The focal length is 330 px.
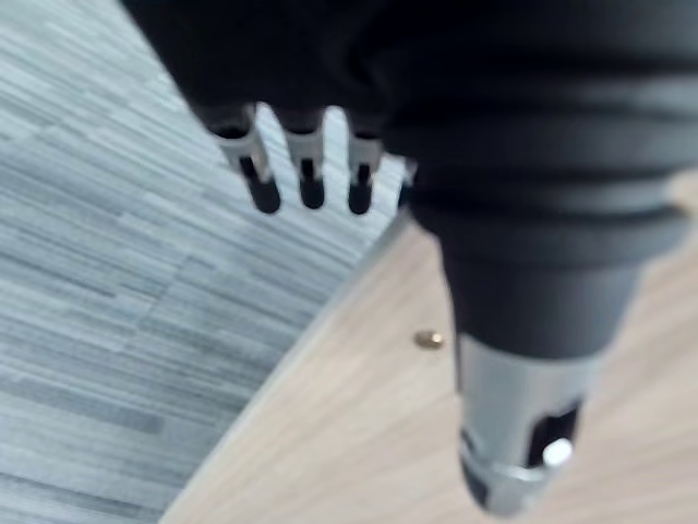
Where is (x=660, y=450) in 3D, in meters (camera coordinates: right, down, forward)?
(0.086, 0.052, 0.093)

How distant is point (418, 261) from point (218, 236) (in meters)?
0.94

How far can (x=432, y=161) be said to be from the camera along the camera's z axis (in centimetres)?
4.9

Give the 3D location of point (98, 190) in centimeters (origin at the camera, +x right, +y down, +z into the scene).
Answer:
(-64.4, -19.6, 82.6)

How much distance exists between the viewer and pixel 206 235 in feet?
2.96

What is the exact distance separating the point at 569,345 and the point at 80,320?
80.7cm

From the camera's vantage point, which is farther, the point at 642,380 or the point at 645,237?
the point at 642,380

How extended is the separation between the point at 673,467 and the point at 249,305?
0.82 metres

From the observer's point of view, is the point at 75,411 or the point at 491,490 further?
the point at 75,411

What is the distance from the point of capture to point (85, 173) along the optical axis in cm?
84.0

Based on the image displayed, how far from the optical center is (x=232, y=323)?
780mm

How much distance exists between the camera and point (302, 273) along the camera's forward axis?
3.257 ft

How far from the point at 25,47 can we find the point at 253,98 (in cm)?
152.7

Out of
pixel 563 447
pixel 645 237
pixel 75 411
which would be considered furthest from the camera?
pixel 75 411

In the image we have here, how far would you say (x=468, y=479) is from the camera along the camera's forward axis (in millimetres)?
77

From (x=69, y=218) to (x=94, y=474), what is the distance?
54.9 cm

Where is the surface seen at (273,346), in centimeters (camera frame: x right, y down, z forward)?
(-20.3, 18.5, 79.3)

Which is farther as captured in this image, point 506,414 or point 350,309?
point 350,309

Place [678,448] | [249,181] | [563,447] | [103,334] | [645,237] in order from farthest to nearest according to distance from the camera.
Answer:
[103,334], [249,181], [678,448], [563,447], [645,237]

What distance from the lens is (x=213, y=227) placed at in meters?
0.93

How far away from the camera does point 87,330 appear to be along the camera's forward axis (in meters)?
0.62

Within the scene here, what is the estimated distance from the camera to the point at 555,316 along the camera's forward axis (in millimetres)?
47

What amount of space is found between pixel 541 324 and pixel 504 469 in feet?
0.13
